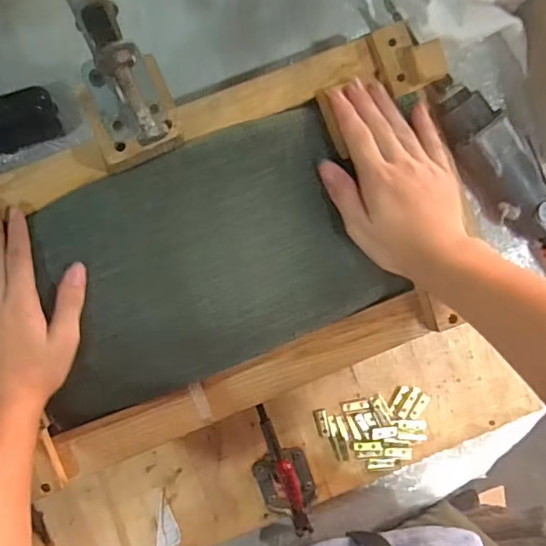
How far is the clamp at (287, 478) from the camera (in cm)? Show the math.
Opposite edges: (258, 404), (309, 534)
True size ≈ 13.6 cm
Apparent size = sqrt((309 - 258)^2 + (534 - 404)^2) = 140 px
Focal length ≈ 520 px
Distance from the camera = focal length * true size / apparent size = 520 * 13.6 / 140 = 50.5 cm
